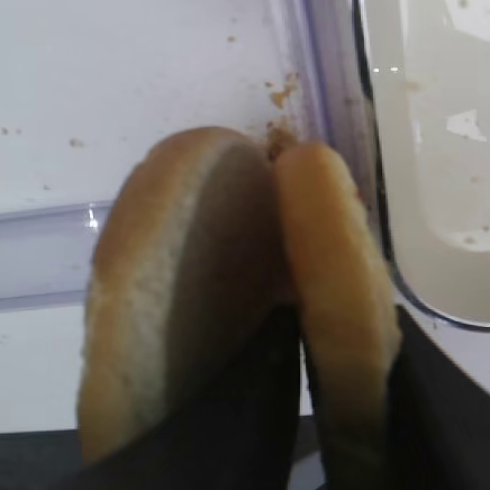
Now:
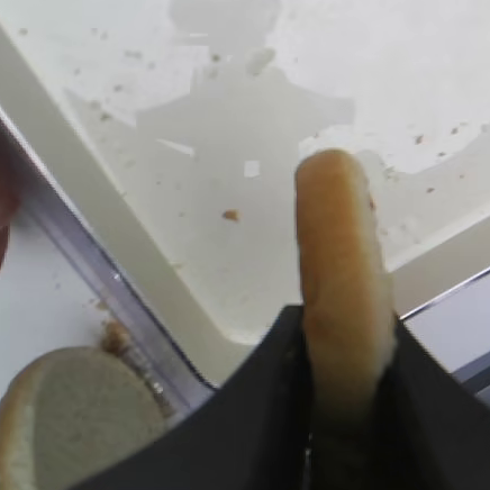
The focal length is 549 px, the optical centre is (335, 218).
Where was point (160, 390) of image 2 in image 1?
hidden
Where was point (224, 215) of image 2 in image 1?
out of view
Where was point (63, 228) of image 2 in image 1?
out of view
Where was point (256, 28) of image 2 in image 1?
out of view
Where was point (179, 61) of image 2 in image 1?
out of view
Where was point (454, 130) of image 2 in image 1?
out of view
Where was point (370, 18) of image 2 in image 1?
out of view
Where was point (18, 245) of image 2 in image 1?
out of view
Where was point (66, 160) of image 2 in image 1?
out of view
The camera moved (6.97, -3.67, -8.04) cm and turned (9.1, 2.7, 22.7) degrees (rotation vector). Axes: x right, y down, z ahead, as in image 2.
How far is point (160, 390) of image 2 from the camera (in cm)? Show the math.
Same point in image 1: hidden, so can't triangulate
Depth by eye ≈ 24.7 cm
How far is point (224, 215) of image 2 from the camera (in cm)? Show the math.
Same point in image 1: out of view, so can't triangulate
Depth by eye ≈ 22.9 cm
